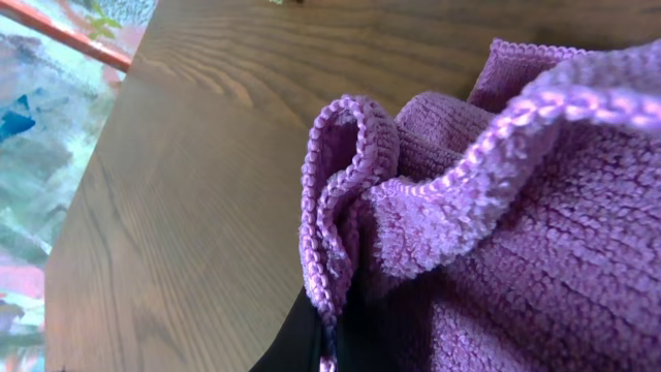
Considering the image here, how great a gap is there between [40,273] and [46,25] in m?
0.632

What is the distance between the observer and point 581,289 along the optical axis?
2.54 inches

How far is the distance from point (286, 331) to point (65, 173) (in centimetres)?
102.2

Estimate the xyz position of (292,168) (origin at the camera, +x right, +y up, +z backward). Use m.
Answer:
(-0.021, 0.009, -0.209)

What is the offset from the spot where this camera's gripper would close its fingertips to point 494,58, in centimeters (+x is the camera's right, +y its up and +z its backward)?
(6.2, 8.2, -2.9)

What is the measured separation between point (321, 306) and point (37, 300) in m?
1.193

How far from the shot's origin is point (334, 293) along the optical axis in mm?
74

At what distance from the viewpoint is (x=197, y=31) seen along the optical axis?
414 millimetres

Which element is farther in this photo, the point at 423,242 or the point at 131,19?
the point at 131,19

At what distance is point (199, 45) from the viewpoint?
0.392m

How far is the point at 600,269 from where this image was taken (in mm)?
64

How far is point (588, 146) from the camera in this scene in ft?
0.233

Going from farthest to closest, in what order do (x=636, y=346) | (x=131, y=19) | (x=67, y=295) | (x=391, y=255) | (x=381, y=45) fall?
(x=131, y=19) → (x=67, y=295) → (x=381, y=45) → (x=391, y=255) → (x=636, y=346)

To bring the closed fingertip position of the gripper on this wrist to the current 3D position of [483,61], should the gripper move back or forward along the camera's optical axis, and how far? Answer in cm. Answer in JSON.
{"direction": "forward", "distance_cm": 4.7}

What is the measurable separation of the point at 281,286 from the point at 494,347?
5.20 inches

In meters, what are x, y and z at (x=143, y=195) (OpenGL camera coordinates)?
(-0.211, -0.013, -0.383)

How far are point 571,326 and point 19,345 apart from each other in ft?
4.309

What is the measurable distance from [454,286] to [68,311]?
0.562 metres

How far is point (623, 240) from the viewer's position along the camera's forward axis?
0.208ft

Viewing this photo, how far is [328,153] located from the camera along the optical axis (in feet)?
0.282

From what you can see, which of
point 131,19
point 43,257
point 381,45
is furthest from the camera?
point 43,257

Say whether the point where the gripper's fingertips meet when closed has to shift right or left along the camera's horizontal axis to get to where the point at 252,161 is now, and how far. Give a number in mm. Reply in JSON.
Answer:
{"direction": "left", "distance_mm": 54}

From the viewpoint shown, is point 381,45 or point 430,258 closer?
point 430,258

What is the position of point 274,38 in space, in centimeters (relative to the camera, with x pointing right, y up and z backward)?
(-4.4, 11.9, -27.4)

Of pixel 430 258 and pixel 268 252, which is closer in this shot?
pixel 430 258

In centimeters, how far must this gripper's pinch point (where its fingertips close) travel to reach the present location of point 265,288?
11.0

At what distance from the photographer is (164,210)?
329 millimetres
